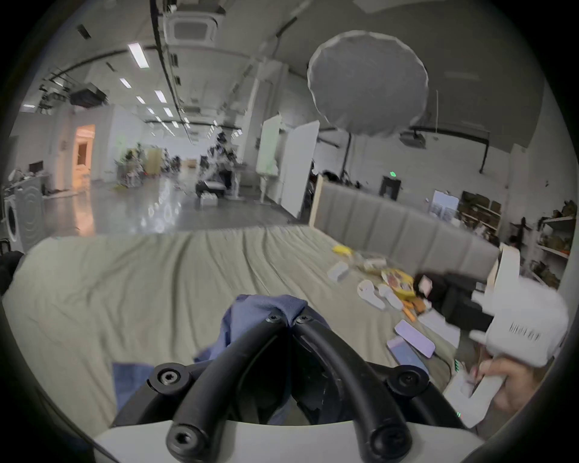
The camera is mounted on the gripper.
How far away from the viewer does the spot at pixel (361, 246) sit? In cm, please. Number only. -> 92.1
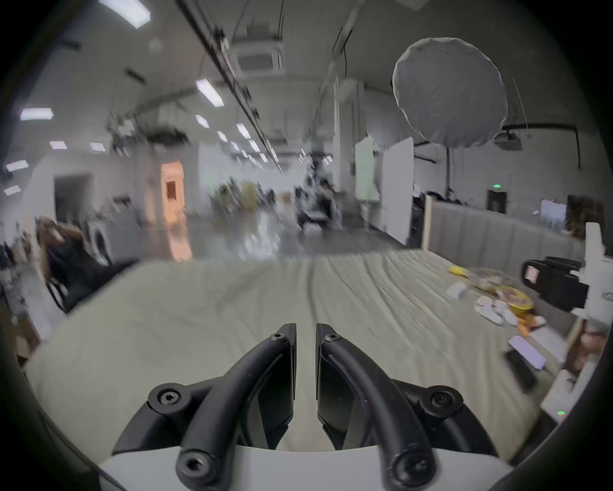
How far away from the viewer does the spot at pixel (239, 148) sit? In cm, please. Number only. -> 615.3
